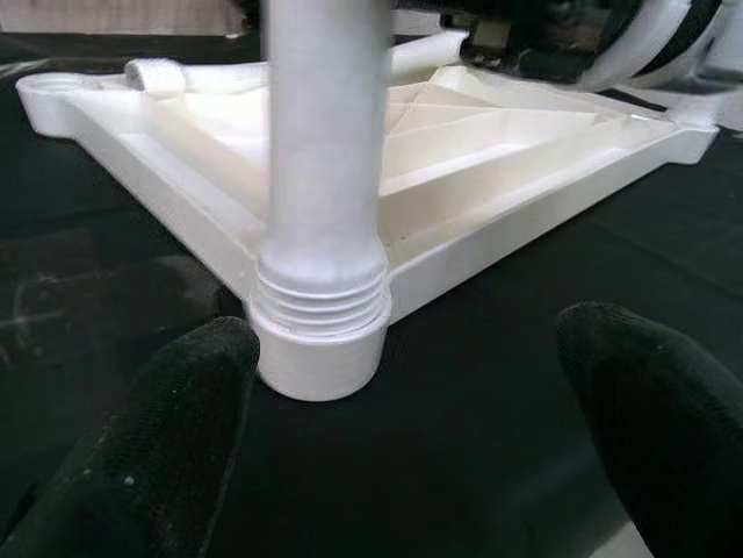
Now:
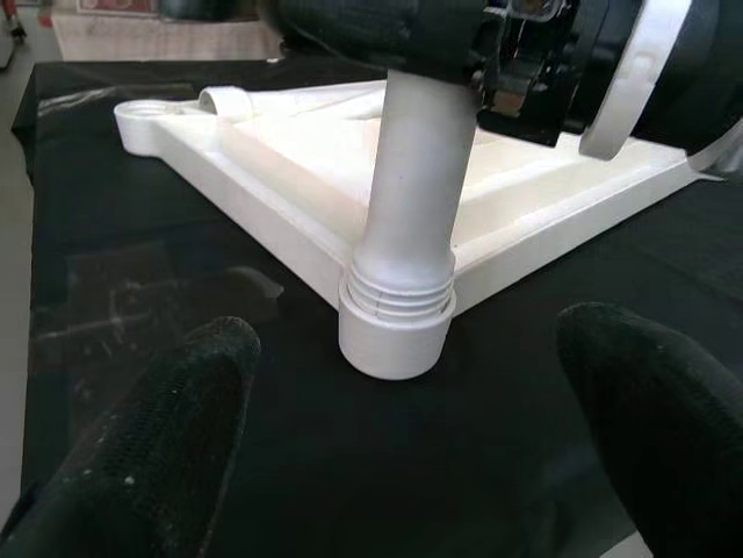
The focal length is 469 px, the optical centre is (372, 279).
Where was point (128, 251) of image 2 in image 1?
[38, 245]
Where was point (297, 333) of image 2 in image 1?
hidden
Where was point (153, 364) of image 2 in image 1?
on the gripper
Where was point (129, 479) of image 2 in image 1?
on the gripper
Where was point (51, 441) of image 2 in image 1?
out of view
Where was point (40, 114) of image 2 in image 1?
out of view
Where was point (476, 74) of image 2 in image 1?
moved
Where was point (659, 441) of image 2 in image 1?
on the gripper
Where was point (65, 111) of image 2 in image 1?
out of view
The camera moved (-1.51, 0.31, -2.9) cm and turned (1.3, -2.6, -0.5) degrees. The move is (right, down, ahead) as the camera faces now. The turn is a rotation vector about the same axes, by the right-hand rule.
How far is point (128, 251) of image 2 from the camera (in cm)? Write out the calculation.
Same point in image 1: (38, 245)
Lens distortion: small
With the camera's turn undone = (38, 245) rotated by (-1.3, 2.6, 0.5) degrees = (70, 254)
Shift in x = 70 - 128 = -58 px
Pixels from centre = 70 - 372 = -302 px
Depth = (focal length × move right - pixels from centre × move ahead) / shift = (469 × (-1.51) - (-302) × (-2.9)) / (-58) = (-708.19 - 875.8) / (-58) = -1583.99 / (-58) = 27.3 cm
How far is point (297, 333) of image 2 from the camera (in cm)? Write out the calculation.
Same point in image 1: hidden, so can't triangulate
Depth ≈ 22.6 cm
